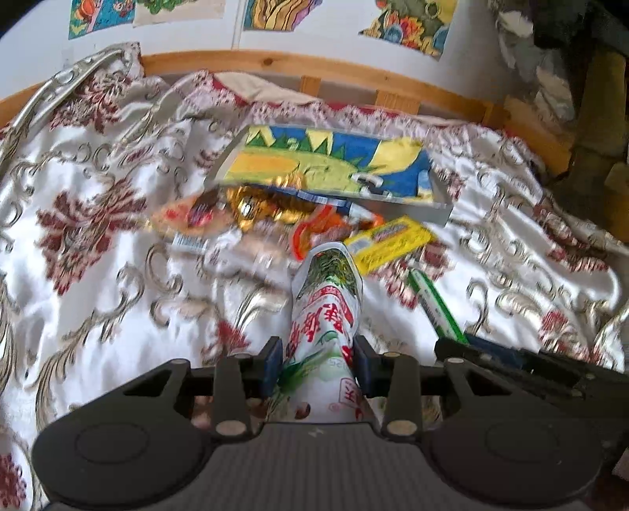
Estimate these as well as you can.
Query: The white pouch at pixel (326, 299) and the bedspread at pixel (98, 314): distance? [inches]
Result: 7.7 inches
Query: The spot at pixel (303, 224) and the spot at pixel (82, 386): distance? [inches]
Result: 9.8 inches
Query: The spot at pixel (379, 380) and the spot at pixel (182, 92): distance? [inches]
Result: 23.6 inches
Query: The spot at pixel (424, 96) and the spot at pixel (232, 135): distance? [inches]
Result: 19.2 inches
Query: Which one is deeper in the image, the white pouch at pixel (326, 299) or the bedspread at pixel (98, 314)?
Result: the bedspread
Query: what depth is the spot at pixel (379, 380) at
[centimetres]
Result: 9.8 centimetres
